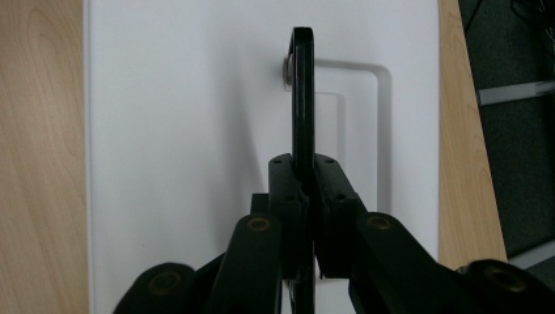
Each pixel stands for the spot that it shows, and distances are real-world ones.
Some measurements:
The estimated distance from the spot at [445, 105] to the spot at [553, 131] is 144.7 cm.
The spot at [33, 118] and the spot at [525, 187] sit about 170.6 cm from each other.
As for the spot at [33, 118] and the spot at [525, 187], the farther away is the spot at [525, 187].
